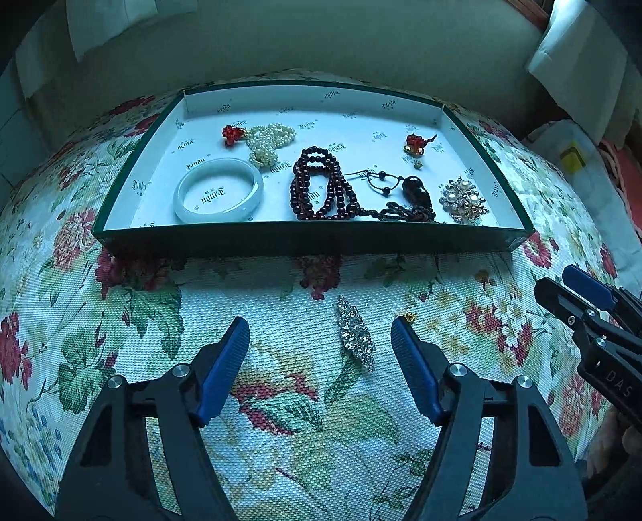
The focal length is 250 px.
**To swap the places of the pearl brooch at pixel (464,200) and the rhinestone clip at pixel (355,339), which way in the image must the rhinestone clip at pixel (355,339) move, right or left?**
right

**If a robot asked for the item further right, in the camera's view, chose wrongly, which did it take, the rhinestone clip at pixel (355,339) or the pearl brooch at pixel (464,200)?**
the rhinestone clip

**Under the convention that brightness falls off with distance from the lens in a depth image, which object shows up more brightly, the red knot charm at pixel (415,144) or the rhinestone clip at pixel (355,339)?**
the rhinestone clip

